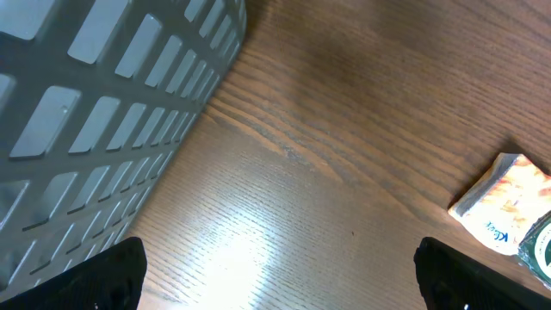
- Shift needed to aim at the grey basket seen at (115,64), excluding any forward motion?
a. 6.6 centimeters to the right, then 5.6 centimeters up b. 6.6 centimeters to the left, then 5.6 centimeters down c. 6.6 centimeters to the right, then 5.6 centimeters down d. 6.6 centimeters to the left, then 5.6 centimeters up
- d. 6.6 centimeters to the left, then 5.6 centimeters up
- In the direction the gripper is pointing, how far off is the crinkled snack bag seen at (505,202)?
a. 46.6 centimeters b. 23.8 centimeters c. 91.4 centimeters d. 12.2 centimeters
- d. 12.2 centimeters
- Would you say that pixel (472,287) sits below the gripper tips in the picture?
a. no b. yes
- b. yes
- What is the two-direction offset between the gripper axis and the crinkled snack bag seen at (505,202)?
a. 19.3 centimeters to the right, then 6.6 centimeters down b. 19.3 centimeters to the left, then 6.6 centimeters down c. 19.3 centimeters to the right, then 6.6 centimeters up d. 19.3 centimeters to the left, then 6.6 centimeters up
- a. 19.3 centimeters to the right, then 6.6 centimeters down
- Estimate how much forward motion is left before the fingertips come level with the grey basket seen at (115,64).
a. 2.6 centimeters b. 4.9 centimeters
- b. 4.9 centimeters
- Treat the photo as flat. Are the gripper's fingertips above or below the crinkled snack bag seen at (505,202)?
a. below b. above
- a. below
